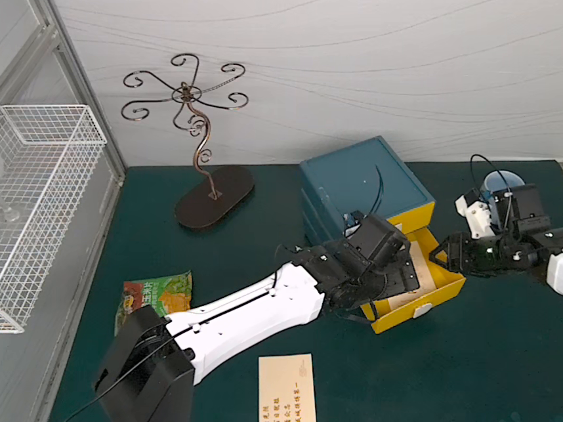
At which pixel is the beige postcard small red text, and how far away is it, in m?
(287, 404), 0.858 m
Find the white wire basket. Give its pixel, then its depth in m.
(10, 193), 0.680 m
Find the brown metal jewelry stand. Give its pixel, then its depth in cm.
(208, 205), 113.0 cm
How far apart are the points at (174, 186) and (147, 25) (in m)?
0.38
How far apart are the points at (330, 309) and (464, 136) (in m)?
0.77
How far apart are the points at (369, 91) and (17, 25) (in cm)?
70.0
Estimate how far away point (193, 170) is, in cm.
105.0
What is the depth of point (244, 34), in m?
0.99
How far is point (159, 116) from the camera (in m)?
0.85
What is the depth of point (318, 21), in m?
0.97
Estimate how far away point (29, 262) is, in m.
0.62
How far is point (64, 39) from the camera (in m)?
0.96
